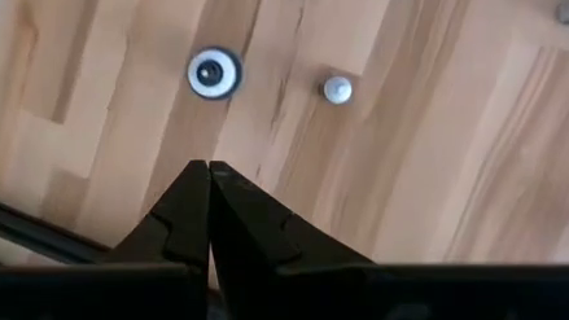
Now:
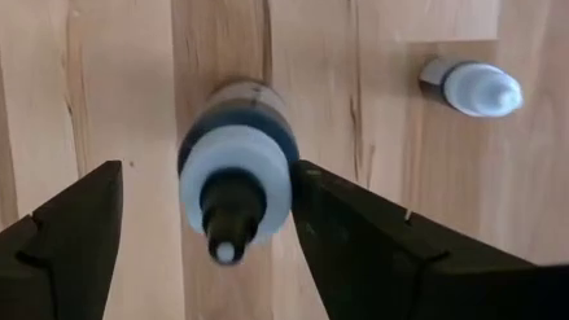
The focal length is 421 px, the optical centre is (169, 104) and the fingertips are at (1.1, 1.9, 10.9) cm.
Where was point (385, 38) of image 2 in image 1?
[309, 58]
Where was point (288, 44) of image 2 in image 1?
[259, 44]
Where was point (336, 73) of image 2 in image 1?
[278, 68]
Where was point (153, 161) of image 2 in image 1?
[165, 83]
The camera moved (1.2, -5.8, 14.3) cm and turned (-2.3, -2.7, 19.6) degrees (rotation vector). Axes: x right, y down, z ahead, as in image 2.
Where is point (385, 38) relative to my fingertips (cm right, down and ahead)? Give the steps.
In image 1: (309, 58)
Lens distortion: small
With the camera's turn undone = (309, 58) rotated by (2.3, 2.7, -19.6) degrees = (305, -9)
Parallax in x = 305 - 385 = -80 px
Pixels from centre = 305 - 169 = 136 px
Depth = (focal length · move right - pixels from centre · move ahead) / parallax = (421 · 1.2 - 136 · 14.3) / (-80) = (505.2 - 1944.8) / (-80) = -1439.6 / (-80) = 18.0 cm
Right of the camera = (x - centre x) · depth / focal length = (385 - 169) · 18.0 / 421 = 9.2 cm
Down from the camera = (y - centre y) · depth / focal length = (38 - 104) · 18.0 / 421 = -2.8 cm
Offset = (right, down, depth) - fingertips = (9.2, -2.8, 18.0) - (1.1, 1.9, 10.9) = (8.1, -4.7, 7.1) cm
Between the fingers? no
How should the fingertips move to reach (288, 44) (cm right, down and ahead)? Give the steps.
In image 1: (259, 44)
Lens distortion: small
With the camera's turn undone = (259, 44) rotated by (2.3, 2.7, -19.6) degrees = (252, -4)
Parallax in y = -4 - 44 = -48 px
Pixels from centre = -4 - 104 = -108 px
Depth = (focal length · move down - pixels from centre · move ahead) / parallax = (421 · (-5.8) - (-108) · 14.3) / (-48) = (-2441.8 - (-1544.4)) / (-48) = -897.4 / (-48) = 18.7 cm
Right of the camera = (x - centre x) · depth / focal length = (288 - 169) · 18.7 / 421 = 5.3 cm
Down from the camera = (y - centre y) · depth / focal length = (44 - 104) · 18.7 / 421 = -2.7 cm
Offset = (right, down, depth) - fingertips = (5.3, -2.7, 18.7) - (1.1, 1.9, 10.9) = (4.2, -4.6, 7.8) cm
Between the fingers? no
